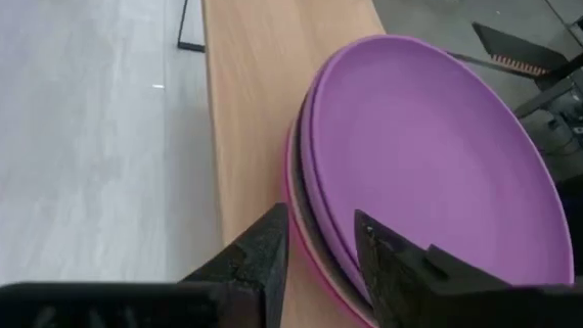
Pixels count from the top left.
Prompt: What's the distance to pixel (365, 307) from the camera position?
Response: That's 15.3 centimeters.

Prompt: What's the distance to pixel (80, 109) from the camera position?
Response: That's 33.0 centimeters.

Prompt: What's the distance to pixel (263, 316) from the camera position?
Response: That's 6.4 centimeters.

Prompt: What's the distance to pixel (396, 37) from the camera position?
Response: That's 22.7 centimeters.

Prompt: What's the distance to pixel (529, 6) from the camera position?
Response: That's 362.6 centimeters.

